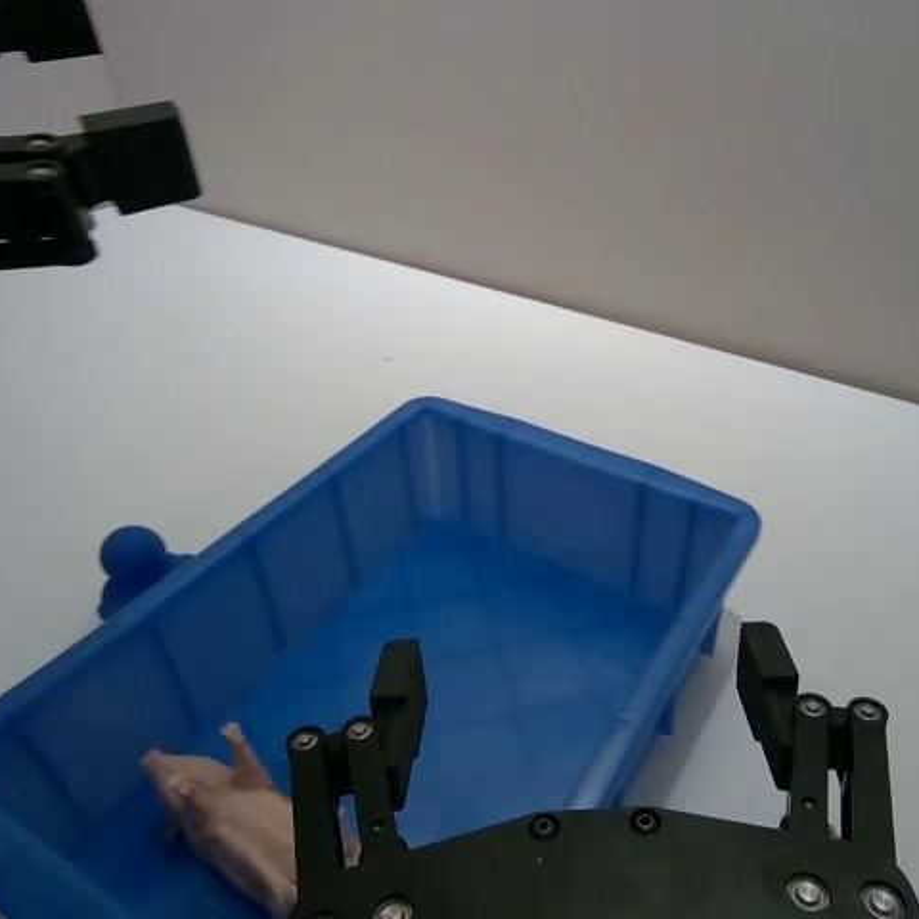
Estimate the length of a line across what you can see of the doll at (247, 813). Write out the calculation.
Physical size: about 3.2 cm
Opposite edges: (194, 850), (278, 793)
Size in pixels = sqrt((278 - 194)^2 + (850 - 793)^2) = 102 px
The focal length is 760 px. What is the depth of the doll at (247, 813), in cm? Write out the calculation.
Distance from the camera = focal length * physical size / size in pixels = 760 * 3.2 / 102 = 23.8 cm
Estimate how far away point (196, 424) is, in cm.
47.6
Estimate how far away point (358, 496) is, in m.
0.34
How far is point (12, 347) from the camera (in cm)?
53.7
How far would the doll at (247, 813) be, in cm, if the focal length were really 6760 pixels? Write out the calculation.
Distance from the camera = focal length * physical size / size in pixels = 6760 * 3.2 / 102 = 212.1 cm
